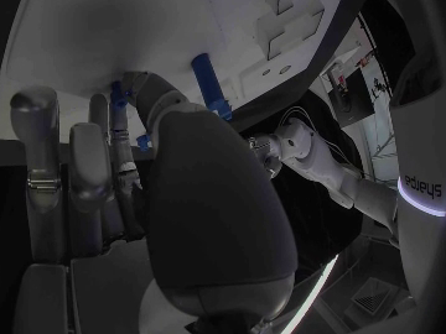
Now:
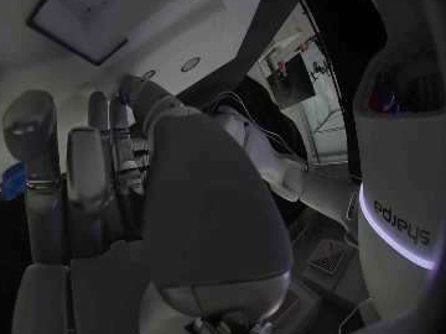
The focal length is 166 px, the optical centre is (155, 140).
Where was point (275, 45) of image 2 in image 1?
[336, 59]
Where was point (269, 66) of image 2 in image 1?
[330, 80]
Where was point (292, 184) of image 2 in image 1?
[348, 191]
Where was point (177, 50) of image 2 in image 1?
[283, 60]
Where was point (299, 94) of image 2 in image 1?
[358, 112]
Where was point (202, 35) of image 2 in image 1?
[295, 53]
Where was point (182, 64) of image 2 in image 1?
[280, 69]
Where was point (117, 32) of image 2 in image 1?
[278, 49]
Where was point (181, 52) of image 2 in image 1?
[283, 61]
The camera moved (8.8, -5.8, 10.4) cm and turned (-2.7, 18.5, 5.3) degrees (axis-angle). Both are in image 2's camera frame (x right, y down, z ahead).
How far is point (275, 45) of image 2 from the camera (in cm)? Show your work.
Match in image 1: (336, 59)
Lens distortion: too large to triangulate
Depth ~ 117.6 cm
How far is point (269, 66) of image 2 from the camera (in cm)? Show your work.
Match in image 1: (330, 80)
Lens distortion: too large to triangulate
Depth ~ 146.1 cm
